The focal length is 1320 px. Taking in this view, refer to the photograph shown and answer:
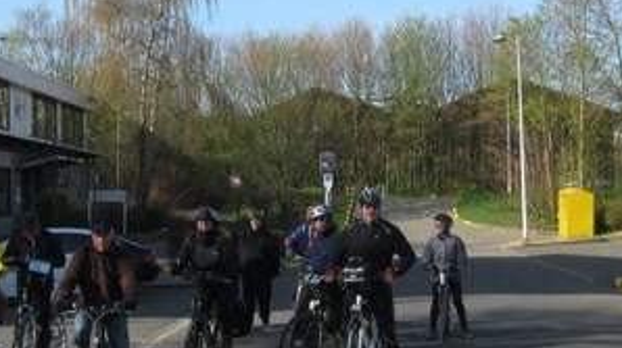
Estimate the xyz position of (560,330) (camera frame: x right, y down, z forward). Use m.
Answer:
(3.39, 2.13, 17.97)

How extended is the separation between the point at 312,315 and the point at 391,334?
1.24 meters

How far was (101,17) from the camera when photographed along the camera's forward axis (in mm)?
50959

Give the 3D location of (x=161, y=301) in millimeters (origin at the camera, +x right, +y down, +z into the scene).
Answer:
(-2888, 2464, 25513)

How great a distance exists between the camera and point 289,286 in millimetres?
29032

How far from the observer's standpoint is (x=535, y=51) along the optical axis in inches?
2148

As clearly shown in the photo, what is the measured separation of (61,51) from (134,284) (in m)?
56.9

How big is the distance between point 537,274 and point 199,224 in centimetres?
2017

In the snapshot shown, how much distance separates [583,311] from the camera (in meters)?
21.2

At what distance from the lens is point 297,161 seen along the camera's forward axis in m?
54.7

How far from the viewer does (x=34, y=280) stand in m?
14.0

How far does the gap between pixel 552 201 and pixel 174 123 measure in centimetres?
1590

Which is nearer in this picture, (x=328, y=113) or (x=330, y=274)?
(x=330, y=274)

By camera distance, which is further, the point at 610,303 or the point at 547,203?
the point at 547,203

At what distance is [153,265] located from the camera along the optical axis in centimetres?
1246

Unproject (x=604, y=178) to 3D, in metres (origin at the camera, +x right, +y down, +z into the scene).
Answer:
(13.03, 0.19, 58.73)

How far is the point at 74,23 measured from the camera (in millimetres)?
52480

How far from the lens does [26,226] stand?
14141mm

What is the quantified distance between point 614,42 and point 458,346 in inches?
1406

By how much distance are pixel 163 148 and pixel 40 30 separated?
1526 centimetres

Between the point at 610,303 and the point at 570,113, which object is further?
the point at 570,113

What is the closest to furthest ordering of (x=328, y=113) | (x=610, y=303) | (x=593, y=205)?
(x=610, y=303), (x=593, y=205), (x=328, y=113)

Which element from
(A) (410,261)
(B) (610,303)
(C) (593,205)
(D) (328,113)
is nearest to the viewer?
(A) (410,261)
